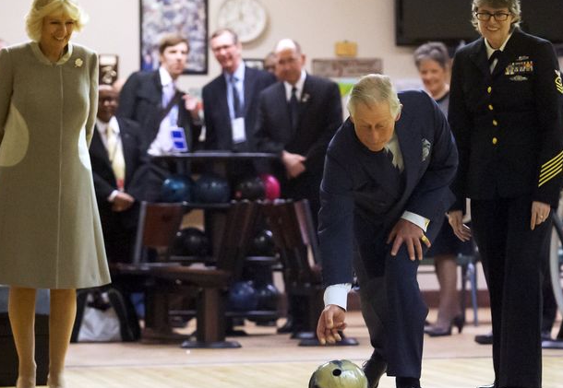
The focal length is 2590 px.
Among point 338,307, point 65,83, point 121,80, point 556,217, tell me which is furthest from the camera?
point 121,80

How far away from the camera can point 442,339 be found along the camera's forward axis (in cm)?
1460

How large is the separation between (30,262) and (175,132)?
20.7ft

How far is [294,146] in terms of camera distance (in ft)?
50.7

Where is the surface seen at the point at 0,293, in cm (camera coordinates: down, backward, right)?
(41, -1078, -117)

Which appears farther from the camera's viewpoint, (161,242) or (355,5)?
(355,5)

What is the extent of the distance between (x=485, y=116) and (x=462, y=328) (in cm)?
692

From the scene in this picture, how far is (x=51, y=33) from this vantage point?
952 cm

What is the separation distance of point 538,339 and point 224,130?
7.13 metres

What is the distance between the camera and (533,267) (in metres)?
9.05

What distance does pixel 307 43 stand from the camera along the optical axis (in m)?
20.9

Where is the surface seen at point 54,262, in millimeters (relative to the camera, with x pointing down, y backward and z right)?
(251, -9517, -832)

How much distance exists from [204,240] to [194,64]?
553cm

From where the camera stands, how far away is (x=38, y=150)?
954 cm

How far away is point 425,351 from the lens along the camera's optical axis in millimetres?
13164

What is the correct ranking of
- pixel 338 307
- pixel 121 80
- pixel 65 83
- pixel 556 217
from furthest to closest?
pixel 121 80
pixel 556 217
pixel 65 83
pixel 338 307

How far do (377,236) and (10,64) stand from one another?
1640 mm

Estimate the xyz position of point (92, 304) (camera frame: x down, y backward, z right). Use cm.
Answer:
(64, -1500, -109)

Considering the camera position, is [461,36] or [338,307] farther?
[461,36]

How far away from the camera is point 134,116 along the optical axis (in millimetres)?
16048

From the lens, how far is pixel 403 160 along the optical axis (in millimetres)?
8484

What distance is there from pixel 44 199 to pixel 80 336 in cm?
534

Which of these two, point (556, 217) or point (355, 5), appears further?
point (355, 5)
